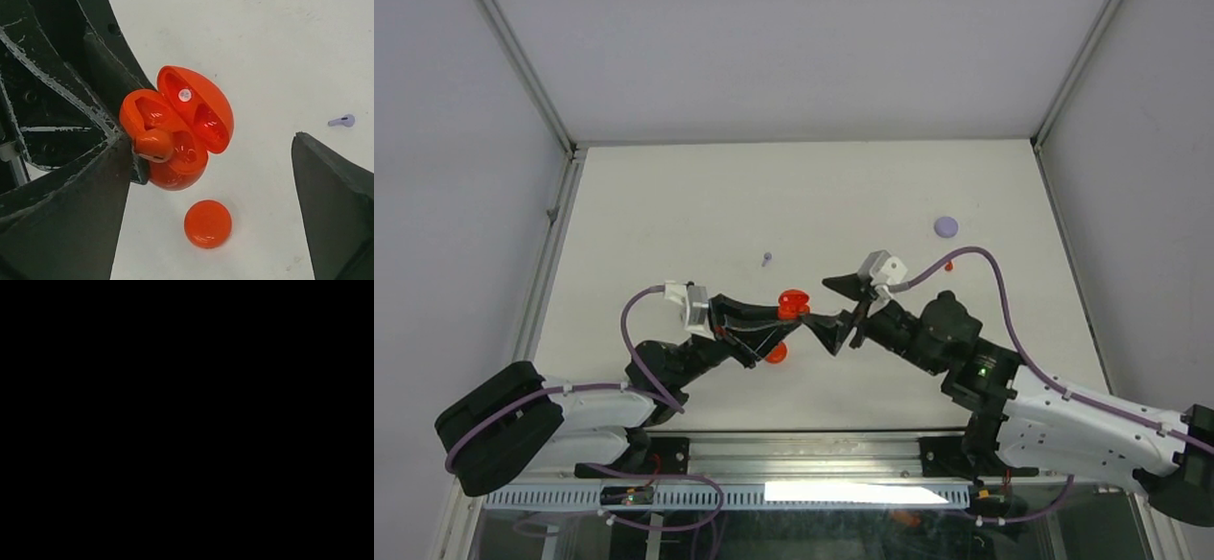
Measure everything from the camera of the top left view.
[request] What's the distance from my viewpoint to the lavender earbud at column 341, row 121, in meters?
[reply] 0.467 m
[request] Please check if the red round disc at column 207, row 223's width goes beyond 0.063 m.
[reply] nope
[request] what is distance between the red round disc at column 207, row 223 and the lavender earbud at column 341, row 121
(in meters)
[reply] 0.212 m
